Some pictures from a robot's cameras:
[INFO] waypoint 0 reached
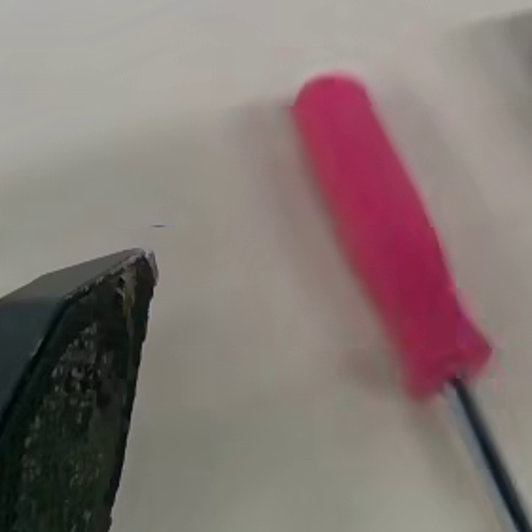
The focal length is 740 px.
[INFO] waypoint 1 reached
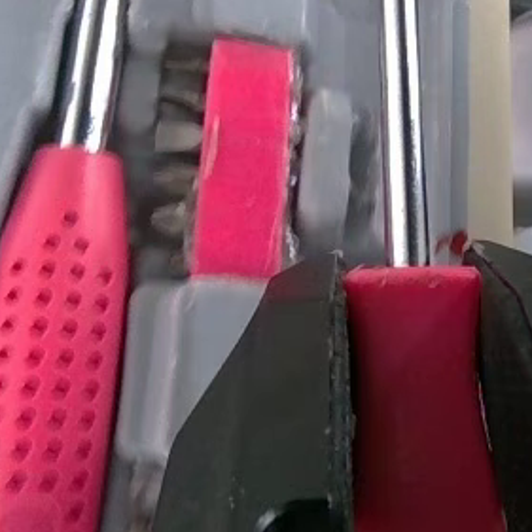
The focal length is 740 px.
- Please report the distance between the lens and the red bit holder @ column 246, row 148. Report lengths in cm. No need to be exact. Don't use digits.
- thirteen centimetres
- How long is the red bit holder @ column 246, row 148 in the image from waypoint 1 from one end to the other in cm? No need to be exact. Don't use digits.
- four centimetres
